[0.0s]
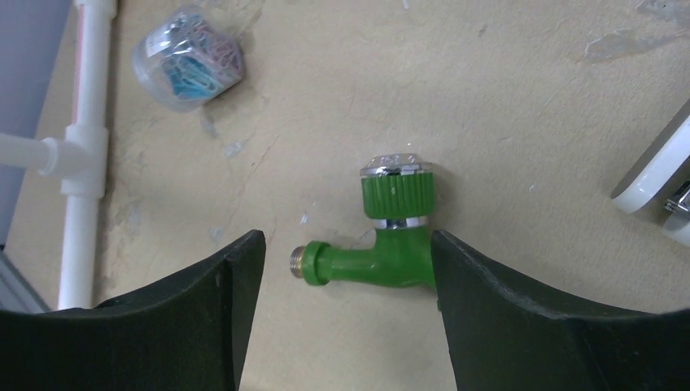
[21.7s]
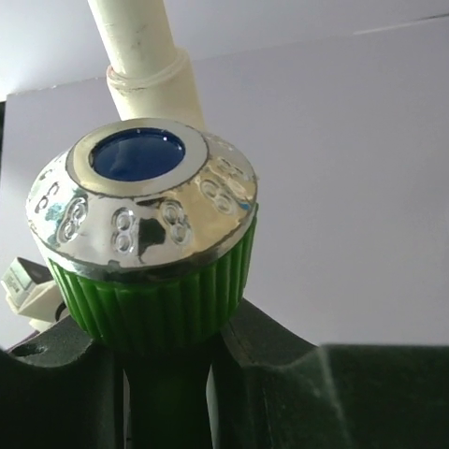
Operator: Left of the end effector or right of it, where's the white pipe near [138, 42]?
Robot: I'm going with left.
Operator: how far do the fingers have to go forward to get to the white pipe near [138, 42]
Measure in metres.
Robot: Still 0.059m.
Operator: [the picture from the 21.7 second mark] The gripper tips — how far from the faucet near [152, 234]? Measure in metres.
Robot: Something like 0.084m.
